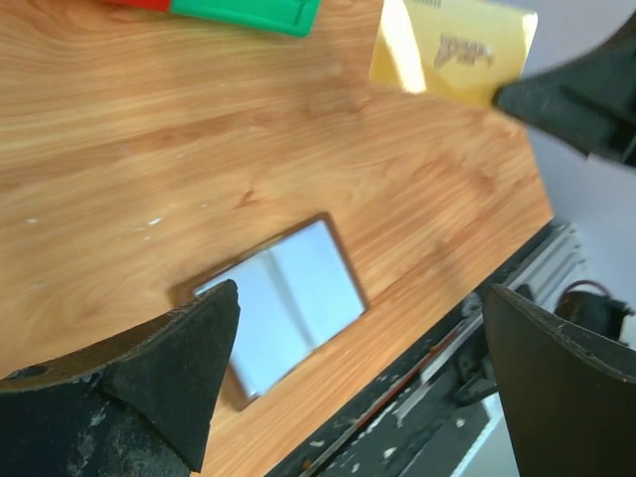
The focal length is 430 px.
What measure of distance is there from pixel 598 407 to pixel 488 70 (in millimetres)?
207

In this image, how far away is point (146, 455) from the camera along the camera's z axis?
0.091 m

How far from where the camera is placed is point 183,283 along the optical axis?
1.062 feet

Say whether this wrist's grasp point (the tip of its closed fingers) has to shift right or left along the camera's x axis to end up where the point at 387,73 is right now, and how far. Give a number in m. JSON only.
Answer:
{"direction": "right", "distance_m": 0.024}

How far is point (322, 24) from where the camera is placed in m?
0.436

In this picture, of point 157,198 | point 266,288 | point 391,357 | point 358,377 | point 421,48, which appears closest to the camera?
point 421,48

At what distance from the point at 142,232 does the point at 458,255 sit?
0.357m

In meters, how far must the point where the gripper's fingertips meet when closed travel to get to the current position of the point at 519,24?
0.180

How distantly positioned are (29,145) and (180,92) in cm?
10.8

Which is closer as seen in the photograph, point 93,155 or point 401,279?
point 93,155

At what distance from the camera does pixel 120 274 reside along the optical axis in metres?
0.301

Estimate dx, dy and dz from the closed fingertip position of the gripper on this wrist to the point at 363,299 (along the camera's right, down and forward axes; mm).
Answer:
(29, 39, 257)

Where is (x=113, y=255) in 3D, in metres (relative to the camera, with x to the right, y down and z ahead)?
(-0.134, 0.012, 0.300)

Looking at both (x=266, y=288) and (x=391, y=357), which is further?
(x=391, y=357)

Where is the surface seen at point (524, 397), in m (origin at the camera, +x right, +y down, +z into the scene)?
(0.054, 0.042, 0.107)

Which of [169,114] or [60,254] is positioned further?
[169,114]

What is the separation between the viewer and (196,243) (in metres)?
0.333

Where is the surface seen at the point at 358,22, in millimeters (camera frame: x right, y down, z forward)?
(45, -235, 466)

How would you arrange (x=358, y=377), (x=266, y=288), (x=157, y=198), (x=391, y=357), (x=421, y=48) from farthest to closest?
1. (x=391, y=357)
2. (x=358, y=377)
3. (x=266, y=288)
4. (x=157, y=198)
5. (x=421, y=48)

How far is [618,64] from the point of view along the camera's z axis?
8.53 inches

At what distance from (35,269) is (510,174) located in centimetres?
57.8

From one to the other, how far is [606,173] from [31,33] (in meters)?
0.727

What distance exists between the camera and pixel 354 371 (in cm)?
40.0

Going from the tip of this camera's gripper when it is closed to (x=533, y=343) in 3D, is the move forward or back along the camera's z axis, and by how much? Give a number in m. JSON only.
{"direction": "back", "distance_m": 0.047}

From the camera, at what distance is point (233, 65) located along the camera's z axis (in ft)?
1.218

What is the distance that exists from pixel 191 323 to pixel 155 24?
0.304m

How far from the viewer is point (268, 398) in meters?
0.348
